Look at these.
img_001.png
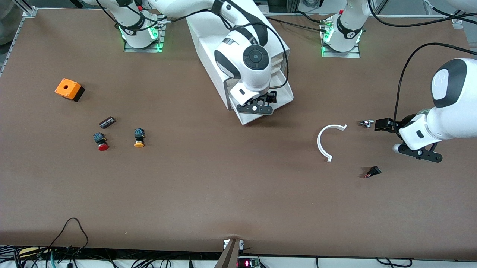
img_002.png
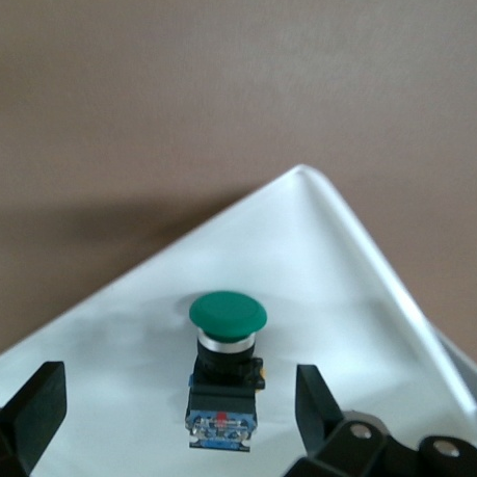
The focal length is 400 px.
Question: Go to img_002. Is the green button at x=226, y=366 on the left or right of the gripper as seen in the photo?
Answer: right

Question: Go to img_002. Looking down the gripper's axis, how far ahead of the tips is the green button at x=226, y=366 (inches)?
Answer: 1.8 in

